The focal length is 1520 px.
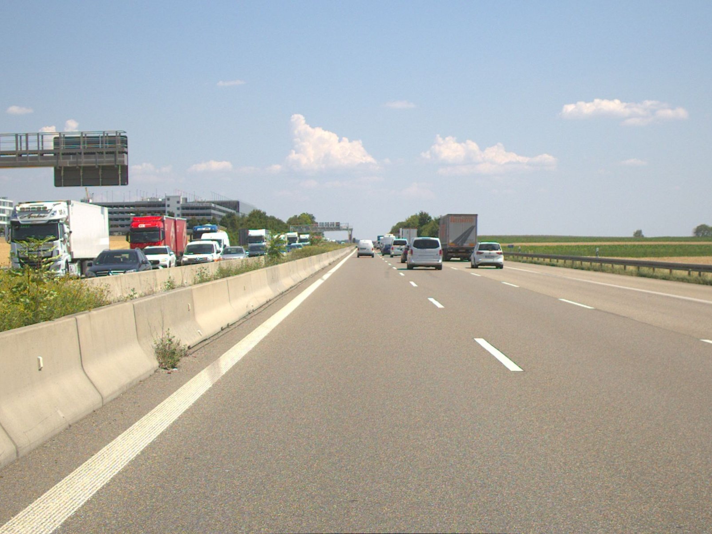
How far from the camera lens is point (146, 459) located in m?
10.7

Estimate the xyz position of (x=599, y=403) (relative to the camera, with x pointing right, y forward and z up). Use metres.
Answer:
(2.31, 14.43, -1.29)

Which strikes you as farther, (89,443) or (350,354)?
(350,354)

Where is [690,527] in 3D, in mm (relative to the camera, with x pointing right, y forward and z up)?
(1825, 8290, -1409)

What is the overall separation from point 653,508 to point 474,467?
1805 mm

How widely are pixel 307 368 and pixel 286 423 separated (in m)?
5.68

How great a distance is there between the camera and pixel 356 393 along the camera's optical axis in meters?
15.4

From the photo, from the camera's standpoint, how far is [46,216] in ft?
246

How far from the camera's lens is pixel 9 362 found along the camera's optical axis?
1091cm

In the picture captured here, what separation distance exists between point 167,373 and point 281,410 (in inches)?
157

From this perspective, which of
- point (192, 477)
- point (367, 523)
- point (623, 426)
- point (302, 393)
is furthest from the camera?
point (302, 393)

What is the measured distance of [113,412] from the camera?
1362 cm

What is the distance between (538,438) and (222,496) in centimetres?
358

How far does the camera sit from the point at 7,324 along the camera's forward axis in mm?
11798

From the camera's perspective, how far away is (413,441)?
11699 mm

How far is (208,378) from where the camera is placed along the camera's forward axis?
17.0m

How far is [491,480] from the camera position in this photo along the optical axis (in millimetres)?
9803

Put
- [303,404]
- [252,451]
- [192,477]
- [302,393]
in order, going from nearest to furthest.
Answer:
1. [192,477]
2. [252,451]
3. [303,404]
4. [302,393]

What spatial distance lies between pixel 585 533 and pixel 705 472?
2460 mm

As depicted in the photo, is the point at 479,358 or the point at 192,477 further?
the point at 479,358

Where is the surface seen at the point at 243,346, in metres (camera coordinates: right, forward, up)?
(-1.62, 21.96, -1.14)

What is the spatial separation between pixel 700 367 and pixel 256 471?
395 inches

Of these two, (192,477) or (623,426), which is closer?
(192,477)
